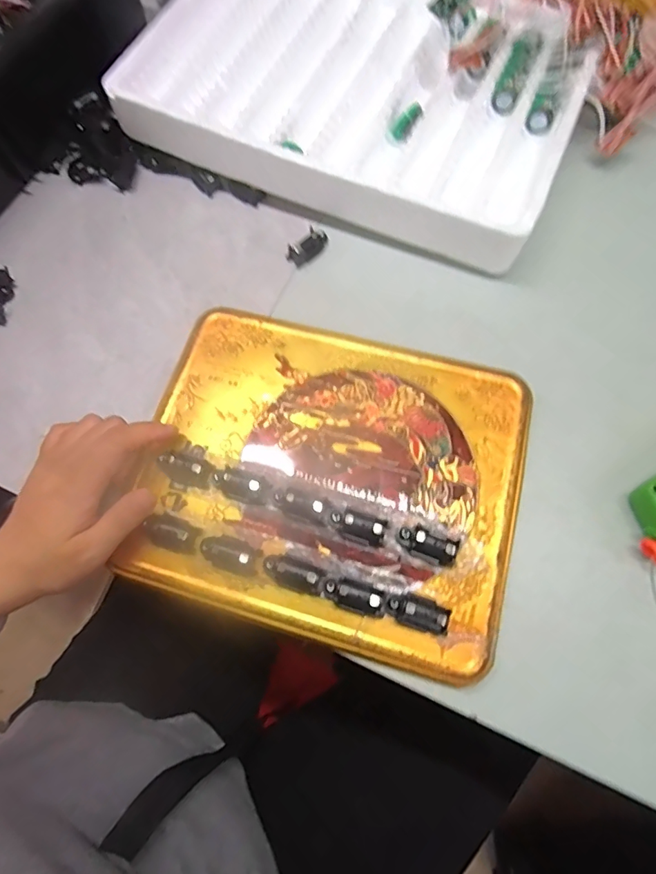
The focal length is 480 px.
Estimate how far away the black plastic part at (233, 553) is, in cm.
27.9
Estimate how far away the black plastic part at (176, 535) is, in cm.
28.3
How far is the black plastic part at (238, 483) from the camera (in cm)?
29.4
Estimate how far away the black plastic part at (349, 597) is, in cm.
27.4
